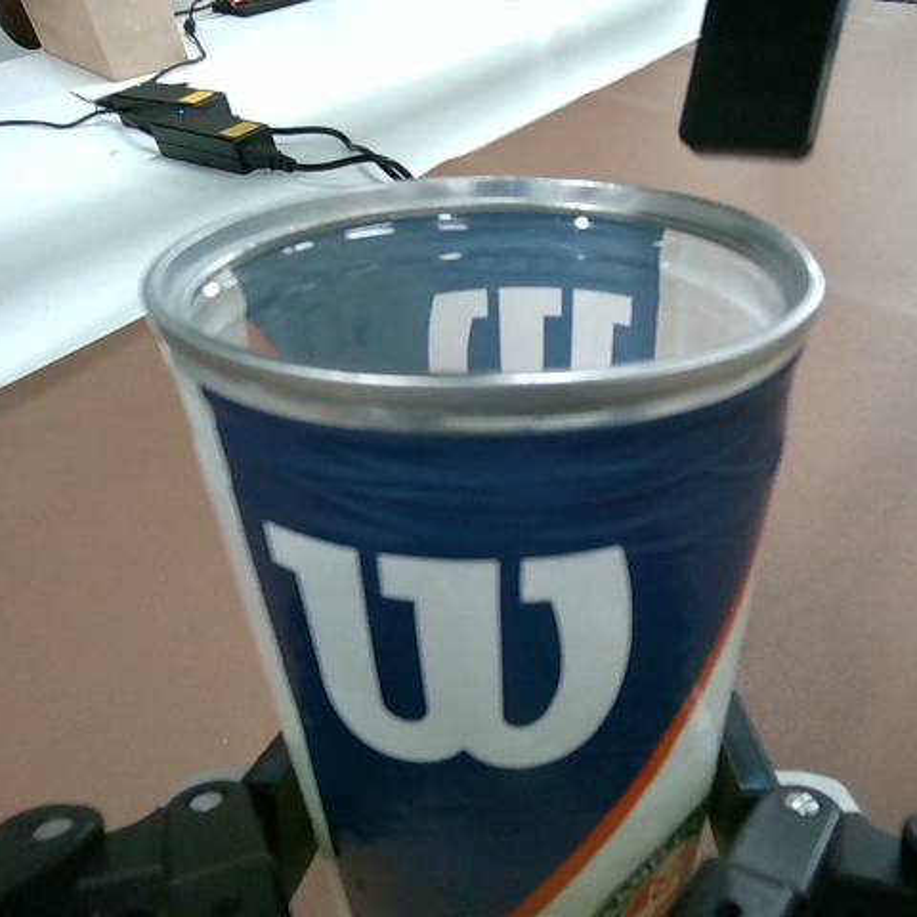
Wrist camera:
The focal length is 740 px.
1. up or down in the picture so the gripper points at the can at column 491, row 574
Up in the wrist-cam view.
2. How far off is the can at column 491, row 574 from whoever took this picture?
Its depth is about 85 millimeters.
